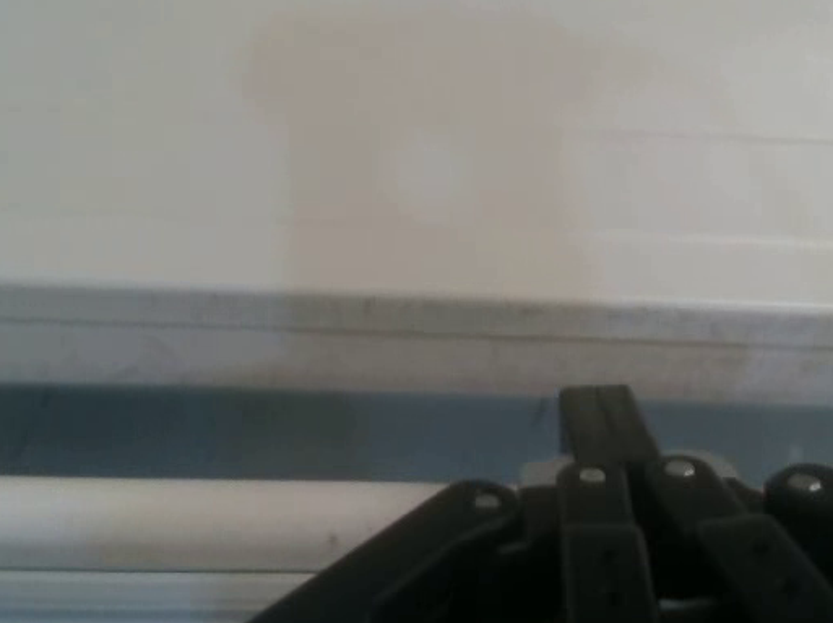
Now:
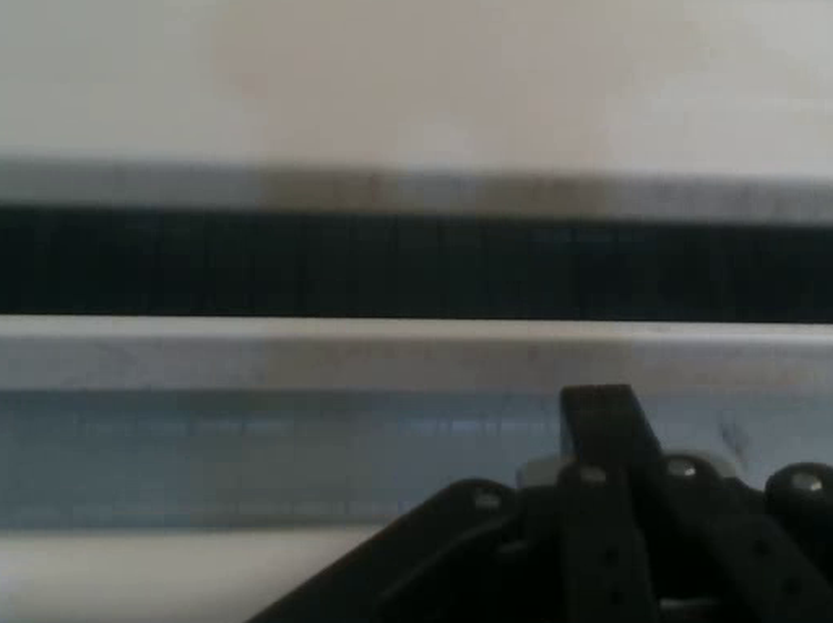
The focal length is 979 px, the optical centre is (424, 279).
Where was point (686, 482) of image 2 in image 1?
on the gripper
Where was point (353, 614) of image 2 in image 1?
on the gripper
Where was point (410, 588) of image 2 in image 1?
on the gripper
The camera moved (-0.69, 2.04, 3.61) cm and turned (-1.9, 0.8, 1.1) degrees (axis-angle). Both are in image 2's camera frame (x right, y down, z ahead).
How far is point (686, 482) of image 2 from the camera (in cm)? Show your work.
In image 1: it moves with the camera, so can't triangulate
Depth by eye ~ 13.3 cm
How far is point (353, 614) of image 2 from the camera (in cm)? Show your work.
In image 1: it moves with the camera, so can't triangulate
Depth by eye ~ 10.7 cm
